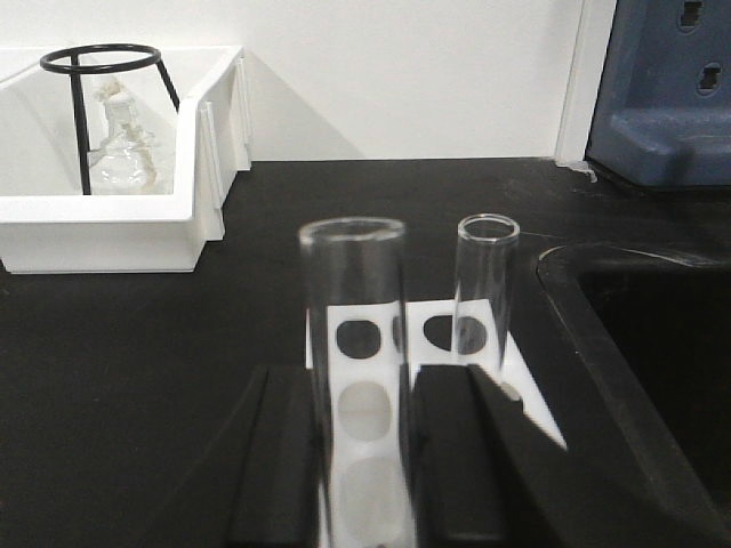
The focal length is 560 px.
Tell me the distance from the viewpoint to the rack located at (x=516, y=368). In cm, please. Its depth is about 29.8 centimeters.
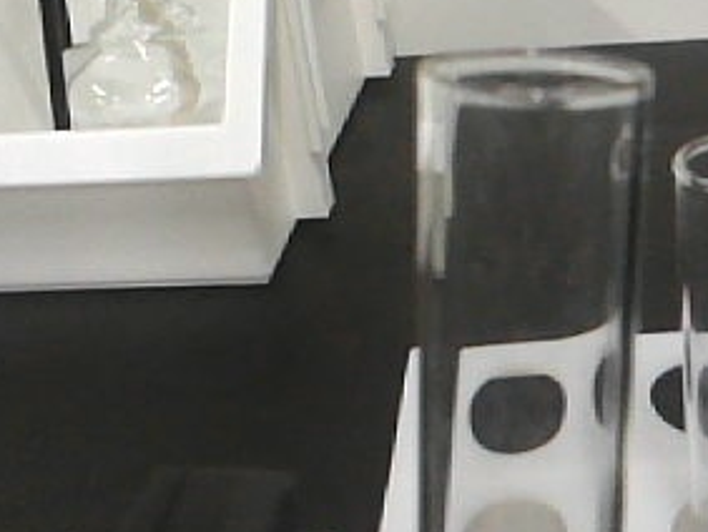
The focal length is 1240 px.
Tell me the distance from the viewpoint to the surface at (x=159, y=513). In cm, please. Its depth is about 10.1 centimeters.
